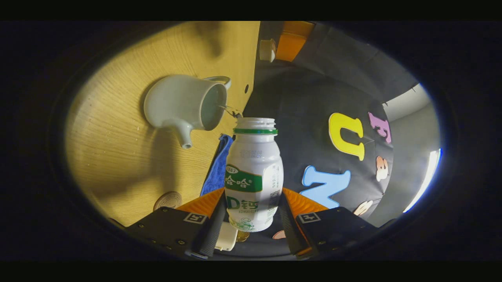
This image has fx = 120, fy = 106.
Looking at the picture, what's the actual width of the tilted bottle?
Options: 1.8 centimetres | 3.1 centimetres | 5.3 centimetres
5.3 centimetres

